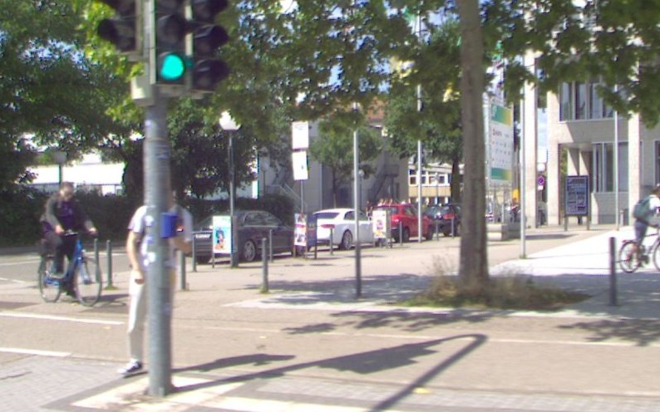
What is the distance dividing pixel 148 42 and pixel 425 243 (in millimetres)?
24158

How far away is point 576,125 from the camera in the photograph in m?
49.3

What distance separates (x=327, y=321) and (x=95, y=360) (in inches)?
106

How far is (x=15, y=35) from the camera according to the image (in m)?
28.3

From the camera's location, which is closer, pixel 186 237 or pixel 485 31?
pixel 186 237

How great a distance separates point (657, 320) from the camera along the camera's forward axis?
8546 mm

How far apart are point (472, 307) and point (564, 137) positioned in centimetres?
4174

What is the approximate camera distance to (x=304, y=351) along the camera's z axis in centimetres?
791

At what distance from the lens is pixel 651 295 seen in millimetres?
11790

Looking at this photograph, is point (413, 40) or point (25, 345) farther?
point (413, 40)

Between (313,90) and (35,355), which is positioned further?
(313,90)

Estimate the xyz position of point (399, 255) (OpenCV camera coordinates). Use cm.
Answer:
(209, 144, 2480)

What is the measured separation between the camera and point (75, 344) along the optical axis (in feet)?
29.3

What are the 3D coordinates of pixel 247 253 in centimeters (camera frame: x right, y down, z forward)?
(-227, 126, 2229)

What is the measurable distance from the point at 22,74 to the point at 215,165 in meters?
20.3

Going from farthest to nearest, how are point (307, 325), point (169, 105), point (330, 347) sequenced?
1. point (307, 325)
2. point (330, 347)
3. point (169, 105)

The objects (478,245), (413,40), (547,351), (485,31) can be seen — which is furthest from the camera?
(413,40)

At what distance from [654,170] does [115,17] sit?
45784 millimetres

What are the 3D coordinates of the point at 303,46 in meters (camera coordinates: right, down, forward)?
(-0.47, -2.74, 14.59)

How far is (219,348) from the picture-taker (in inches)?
325

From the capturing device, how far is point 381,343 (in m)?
8.19

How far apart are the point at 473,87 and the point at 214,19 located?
190 inches

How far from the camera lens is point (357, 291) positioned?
1258cm
